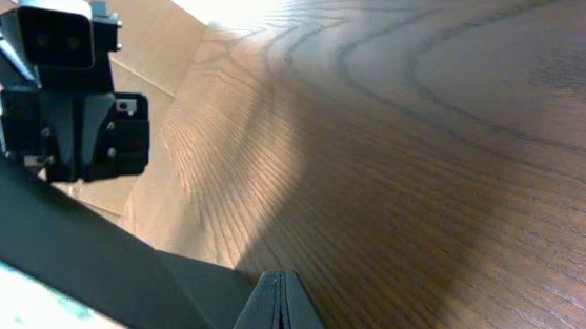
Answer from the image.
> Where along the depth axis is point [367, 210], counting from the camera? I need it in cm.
~22.5 cm.
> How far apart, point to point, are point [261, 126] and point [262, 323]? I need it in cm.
~35.3 cm.
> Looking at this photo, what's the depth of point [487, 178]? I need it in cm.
~17.0 cm.
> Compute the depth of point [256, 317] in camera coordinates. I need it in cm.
~6.5 cm.
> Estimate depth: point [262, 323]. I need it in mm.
~64 mm.
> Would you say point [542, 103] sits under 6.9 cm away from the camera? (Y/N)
N.
